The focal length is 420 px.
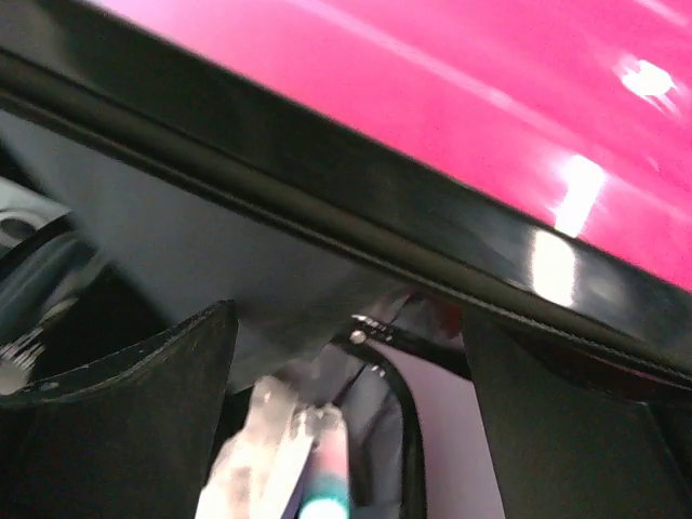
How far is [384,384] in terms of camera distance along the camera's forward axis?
46.2 cm

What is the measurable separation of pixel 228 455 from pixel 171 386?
246 mm

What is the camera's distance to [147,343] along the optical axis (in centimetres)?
10.3

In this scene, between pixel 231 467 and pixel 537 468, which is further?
pixel 231 467

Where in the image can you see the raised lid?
(433,88)

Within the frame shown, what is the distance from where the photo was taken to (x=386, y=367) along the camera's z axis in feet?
1.52

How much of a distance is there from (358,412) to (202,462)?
0.38 m

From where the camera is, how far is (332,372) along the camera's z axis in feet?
1.55

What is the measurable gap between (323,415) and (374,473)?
79 millimetres

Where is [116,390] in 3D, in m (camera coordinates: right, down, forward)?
(-0.041, 0.024, 0.075)

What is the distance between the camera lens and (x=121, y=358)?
0.09 m

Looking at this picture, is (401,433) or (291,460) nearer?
(291,460)

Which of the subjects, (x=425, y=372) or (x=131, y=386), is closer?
(x=131, y=386)

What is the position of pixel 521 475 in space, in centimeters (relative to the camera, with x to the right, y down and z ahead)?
(4.1, 5.1, 9.7)

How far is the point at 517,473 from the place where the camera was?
10.0 cm

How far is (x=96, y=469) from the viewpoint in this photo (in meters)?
0.07

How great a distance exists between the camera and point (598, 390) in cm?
6.9

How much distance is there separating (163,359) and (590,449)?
0.09m
